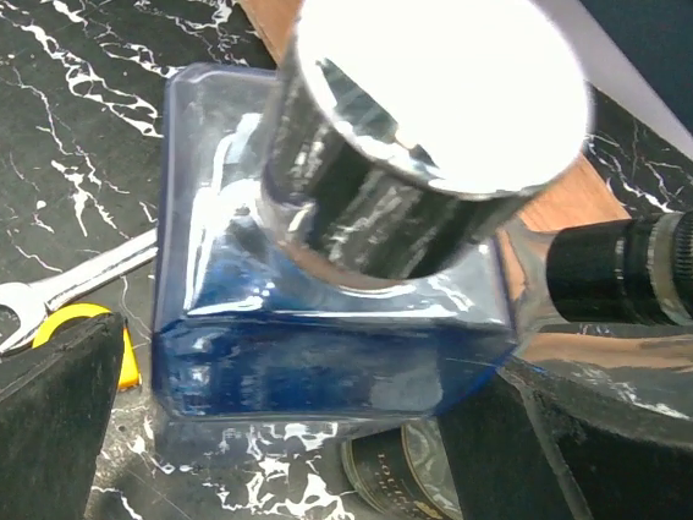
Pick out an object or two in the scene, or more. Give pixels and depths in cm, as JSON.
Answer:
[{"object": "blue square bottle", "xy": [322, 334], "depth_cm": 7.7}, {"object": "silver cap", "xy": [438, 76], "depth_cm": 5.5}, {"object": "wrench", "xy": [59, 294], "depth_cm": 31.7}]

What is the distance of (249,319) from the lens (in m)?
0.073

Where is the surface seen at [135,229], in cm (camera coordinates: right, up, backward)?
(-14.8, 2.1, -35.5)

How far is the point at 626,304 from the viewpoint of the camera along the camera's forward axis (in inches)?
5.72

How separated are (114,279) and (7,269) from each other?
0.221ft

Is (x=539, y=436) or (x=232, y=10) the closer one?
(x=539, y=436)

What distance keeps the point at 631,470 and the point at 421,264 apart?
0.115 feet

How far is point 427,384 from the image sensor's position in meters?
0.096

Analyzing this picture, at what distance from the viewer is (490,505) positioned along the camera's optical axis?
0.107 m

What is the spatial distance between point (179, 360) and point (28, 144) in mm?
355

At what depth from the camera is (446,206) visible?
0.176ft

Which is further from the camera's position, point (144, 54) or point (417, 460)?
point (144, 54)

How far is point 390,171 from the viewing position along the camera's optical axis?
0.051 metres

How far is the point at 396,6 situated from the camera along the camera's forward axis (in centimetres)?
5.7

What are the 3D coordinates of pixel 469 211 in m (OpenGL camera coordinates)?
(0.012, 0.005, -0.054)

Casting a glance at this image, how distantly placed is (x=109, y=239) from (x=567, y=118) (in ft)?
1.126

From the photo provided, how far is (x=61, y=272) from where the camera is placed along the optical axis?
1.073 ft

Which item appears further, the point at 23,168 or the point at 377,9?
the point at 23,168
